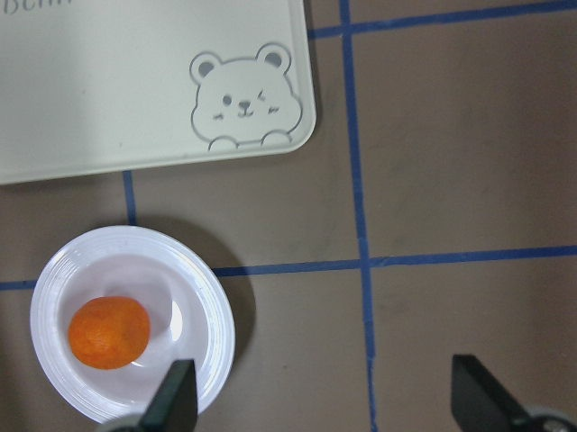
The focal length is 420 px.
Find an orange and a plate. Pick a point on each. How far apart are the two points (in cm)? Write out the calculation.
Orange: pixel (109, 330), depth ≈ 40.5 cm
Plate: pixel (137, 263), depth ≈ 44.5 cm
Offset in the image plane ≈ 6.2 cm
Depth offset = 44.5 - 40.5 = 4.0 cm
Distance = √(offset in the image plane² + depth offset²) = √(6.2² + 4.0²) = 7.4 cm
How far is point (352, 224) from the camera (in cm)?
43.6
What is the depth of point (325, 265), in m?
0.45
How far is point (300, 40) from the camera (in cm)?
41.4
